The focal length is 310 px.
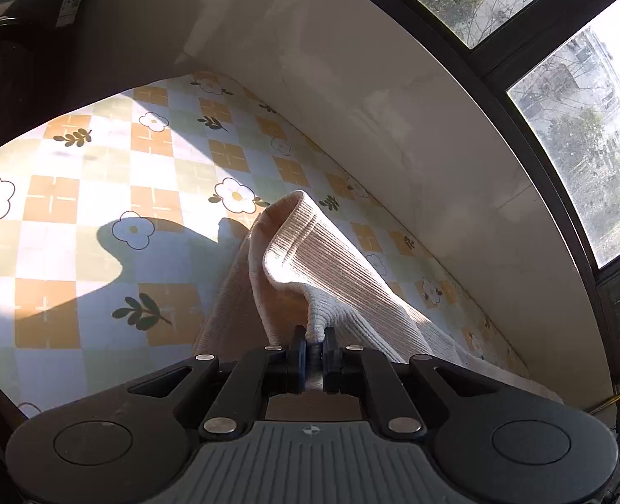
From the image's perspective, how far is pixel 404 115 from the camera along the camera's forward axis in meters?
0.463

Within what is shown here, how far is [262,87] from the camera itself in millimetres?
492

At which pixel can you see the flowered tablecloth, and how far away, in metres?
(89, 210), 0.227 metres

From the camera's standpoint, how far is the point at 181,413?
2.50 inches

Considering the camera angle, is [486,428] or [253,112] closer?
[486,428]

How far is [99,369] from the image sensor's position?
7.13 inches

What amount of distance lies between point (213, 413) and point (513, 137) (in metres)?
0.661

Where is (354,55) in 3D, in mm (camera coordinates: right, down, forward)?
(69, -316, 427)

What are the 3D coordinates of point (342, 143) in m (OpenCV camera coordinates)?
(0.055, -0.188, 0.520)

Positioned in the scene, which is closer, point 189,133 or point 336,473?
point 336,473

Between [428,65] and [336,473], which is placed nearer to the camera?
[336,473]

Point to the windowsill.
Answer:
[465,81]

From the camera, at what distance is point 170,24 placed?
1.452 feet

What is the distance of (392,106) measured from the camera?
0.461 metres

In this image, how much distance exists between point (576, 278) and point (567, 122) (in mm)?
359

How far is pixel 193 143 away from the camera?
1.139ft

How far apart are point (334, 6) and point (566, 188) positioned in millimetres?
658

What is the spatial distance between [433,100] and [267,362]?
489 millimetres

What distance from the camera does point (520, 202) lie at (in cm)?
48.0
